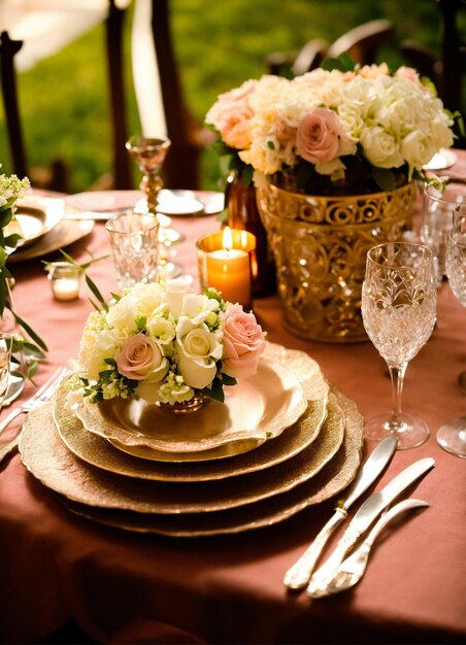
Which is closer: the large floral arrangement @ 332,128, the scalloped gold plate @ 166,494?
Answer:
the scalloped gold plate
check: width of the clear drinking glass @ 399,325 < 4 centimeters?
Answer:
no
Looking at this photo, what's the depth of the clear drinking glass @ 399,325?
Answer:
138 centimeters
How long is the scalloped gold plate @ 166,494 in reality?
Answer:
28 centimeters
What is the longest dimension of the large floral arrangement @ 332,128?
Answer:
27 centimeters
